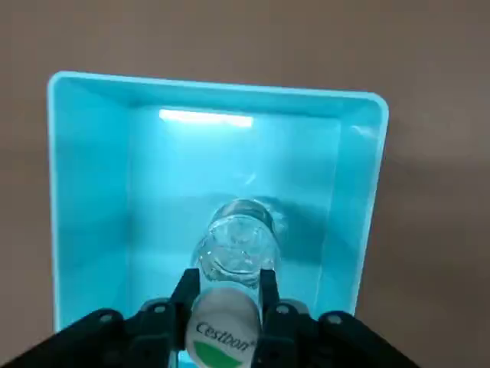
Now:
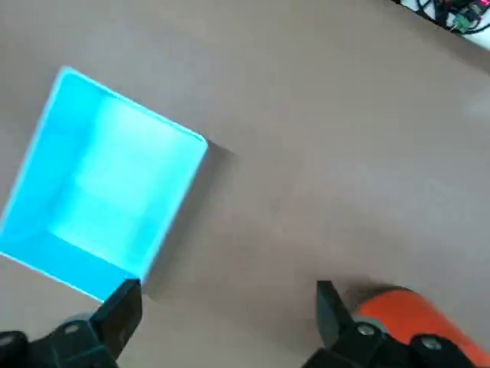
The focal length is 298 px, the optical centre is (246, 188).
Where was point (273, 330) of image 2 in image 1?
out of view
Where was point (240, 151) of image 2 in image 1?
[397, 109]
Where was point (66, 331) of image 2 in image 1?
on the gripper
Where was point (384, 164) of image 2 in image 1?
out of view
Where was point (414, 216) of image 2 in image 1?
out of view
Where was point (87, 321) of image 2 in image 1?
on the gripper
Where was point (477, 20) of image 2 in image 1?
out of view
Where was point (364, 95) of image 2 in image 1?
out of view
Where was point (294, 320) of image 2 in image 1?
out of view
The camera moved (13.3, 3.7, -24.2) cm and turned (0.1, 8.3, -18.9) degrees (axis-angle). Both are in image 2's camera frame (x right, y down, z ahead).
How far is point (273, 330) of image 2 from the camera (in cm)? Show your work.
In image 1: out of view, so can't triangulate
Depth by eye ≈ 60.0 cm
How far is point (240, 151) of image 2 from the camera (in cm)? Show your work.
In image 1: (397, 109)
Lens distortion: small
Without the rotation = (397, 109) rotated by (-0.1, -8.3, 18.9) degrees = (363, 158)
Disparity in x = 363 − 240 = 123 px
Pixels from centre = 363 − 246 = 117 px
Depth = (focal length × move right − pixels from centre × move ahead) / disparity = (298 × 13.3 − 117 × (-24.2)) / 123 = (3963.4 − (-2831.4)) / 123 = 6794.8 / 123 = 55.2 cm
